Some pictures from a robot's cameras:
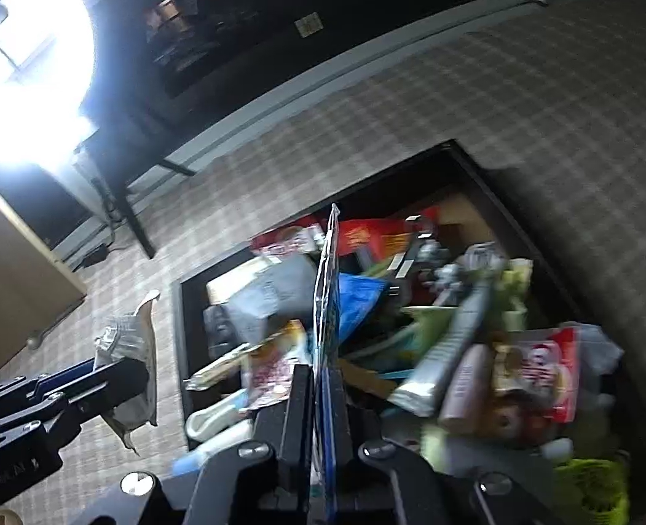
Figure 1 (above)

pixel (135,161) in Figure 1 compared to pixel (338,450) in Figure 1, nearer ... pixel (338,450) in Figure 1
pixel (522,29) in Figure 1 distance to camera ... 0.479 m
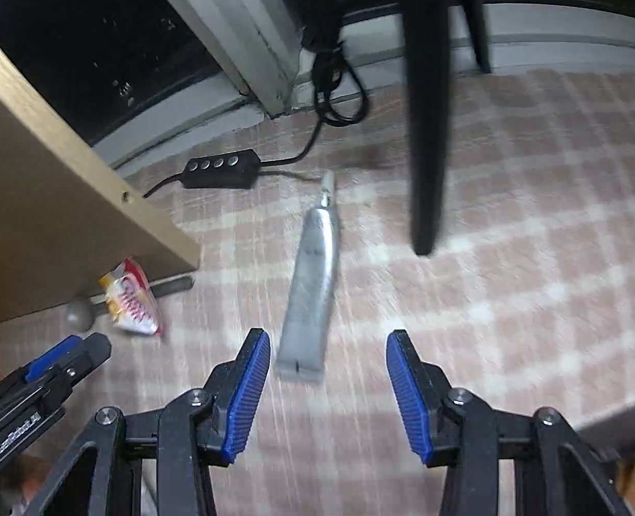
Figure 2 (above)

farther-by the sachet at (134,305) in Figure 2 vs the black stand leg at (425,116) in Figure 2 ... 0.095 m
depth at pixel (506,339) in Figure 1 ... 0.216 m
